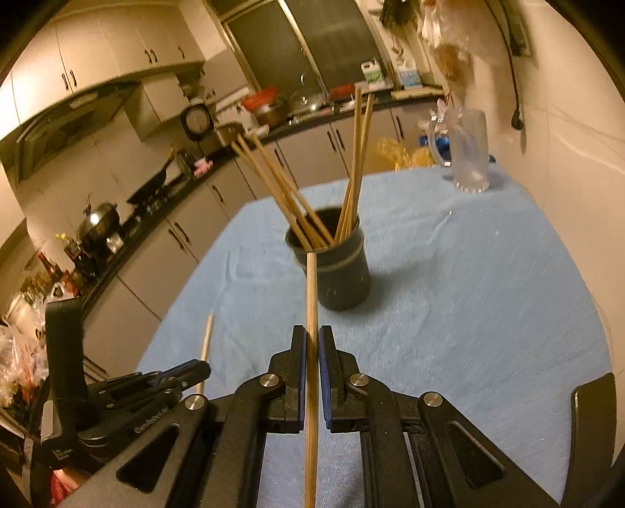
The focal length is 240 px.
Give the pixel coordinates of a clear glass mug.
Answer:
(468, 152)

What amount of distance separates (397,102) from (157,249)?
1.451 meters

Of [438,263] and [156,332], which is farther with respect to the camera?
[156,332]

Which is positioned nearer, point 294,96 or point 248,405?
point 248,405

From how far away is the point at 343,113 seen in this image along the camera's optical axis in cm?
115.1

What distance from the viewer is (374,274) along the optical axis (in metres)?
0.309

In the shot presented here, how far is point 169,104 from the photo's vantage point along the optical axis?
1.178m

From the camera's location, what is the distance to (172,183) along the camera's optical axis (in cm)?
152.9

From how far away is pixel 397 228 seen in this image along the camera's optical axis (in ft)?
1.178

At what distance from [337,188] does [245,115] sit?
1.745 meters

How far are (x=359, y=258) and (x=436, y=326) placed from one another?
11.1cm

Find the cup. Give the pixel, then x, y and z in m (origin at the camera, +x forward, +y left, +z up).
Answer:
[343,277], at (0.251, -0.038, -0.007)

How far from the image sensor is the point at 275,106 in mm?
1485

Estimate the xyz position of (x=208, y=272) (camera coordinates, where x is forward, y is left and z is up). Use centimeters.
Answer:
(47.3, 20.9, -0.4)

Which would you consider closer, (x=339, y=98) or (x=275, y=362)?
(x=275, y=362)

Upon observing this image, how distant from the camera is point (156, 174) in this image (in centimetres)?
110.5

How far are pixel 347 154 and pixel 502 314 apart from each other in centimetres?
136.5

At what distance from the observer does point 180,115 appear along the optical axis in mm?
1287

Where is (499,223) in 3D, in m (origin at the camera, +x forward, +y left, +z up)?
(0.279, -0.295, 0.073)
